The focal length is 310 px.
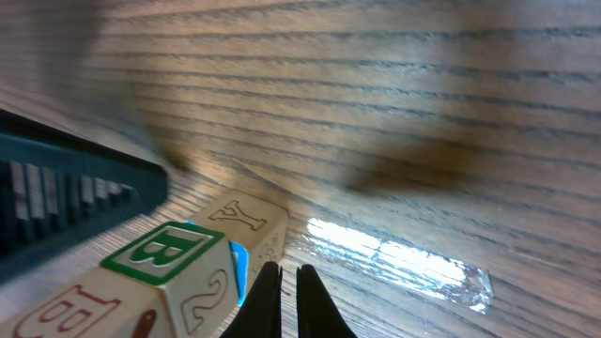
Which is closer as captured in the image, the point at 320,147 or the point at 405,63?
the point at 405,63

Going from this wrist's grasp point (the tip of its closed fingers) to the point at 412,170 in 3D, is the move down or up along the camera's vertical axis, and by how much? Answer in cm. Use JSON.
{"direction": "up", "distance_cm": 3.4}

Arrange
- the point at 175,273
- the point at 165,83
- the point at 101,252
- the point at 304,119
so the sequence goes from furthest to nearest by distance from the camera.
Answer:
the point at 101,252 → the point at 165,83 → the point at 304,119 → the point at 175,273

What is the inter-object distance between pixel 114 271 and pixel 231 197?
55 millimetres

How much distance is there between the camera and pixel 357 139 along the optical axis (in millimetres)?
106

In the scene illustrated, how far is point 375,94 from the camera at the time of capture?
0.323ft

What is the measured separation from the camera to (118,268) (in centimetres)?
8.7

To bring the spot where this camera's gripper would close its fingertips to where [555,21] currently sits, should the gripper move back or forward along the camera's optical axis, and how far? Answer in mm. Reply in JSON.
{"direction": "back", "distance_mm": 21}

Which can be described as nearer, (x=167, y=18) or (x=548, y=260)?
(x=548, y=260)

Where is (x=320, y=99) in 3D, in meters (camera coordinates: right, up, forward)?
(0.008, 0.024, 0.107)

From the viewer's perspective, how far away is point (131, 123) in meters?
0.156

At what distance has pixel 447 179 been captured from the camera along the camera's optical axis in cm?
9.7

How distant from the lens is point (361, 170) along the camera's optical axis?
0.359ft

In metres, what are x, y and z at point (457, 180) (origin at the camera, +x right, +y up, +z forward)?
(0.051, -0.004, 0.096)

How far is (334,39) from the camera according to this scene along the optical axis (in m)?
0.098

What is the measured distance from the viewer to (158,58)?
0.134 m

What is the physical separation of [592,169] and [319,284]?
0.258 ft

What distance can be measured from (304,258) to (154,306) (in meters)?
0.069

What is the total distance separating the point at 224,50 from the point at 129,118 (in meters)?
0.073

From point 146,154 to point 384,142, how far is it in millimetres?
123

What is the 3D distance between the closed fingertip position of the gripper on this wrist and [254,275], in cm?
2.4

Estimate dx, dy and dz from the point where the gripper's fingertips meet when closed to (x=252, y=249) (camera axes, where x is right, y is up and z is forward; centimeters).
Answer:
(-1.6, 0.6, 1.2)

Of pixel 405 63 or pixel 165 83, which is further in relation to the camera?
pixel 165 83

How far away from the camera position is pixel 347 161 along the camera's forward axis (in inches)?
4.36

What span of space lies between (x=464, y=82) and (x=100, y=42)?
0.159 meters

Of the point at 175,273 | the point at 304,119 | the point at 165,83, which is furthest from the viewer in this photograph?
the point at 165,83

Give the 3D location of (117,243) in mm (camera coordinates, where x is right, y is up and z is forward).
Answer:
(-122, -51, 205)
